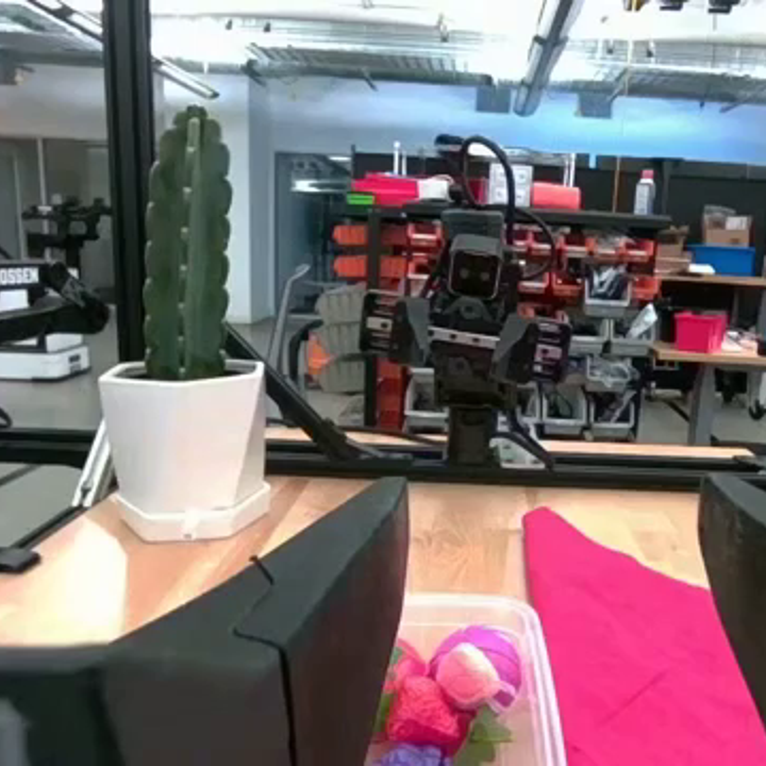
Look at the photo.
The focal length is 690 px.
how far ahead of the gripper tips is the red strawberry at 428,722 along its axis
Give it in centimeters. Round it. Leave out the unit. 15
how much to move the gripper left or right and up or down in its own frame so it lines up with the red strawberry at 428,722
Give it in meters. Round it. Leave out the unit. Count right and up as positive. -0.04, -0.20
